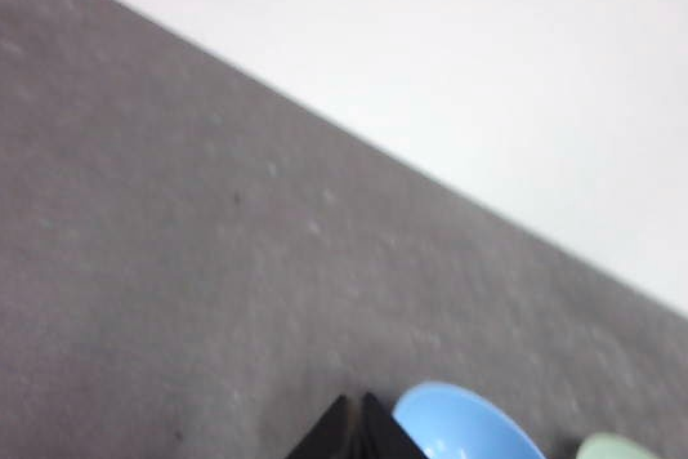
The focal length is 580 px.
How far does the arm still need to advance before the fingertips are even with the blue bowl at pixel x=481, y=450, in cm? 22.1 centimetres
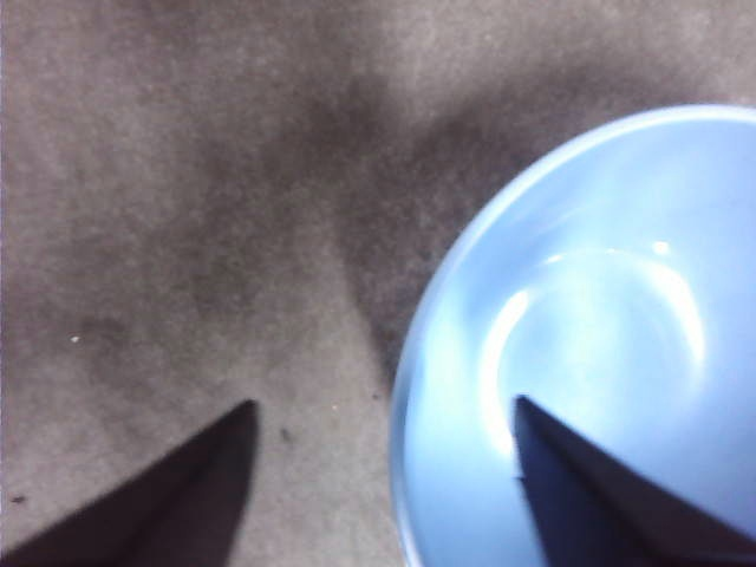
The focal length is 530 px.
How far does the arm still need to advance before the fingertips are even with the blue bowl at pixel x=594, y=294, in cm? 4.2 centimetres
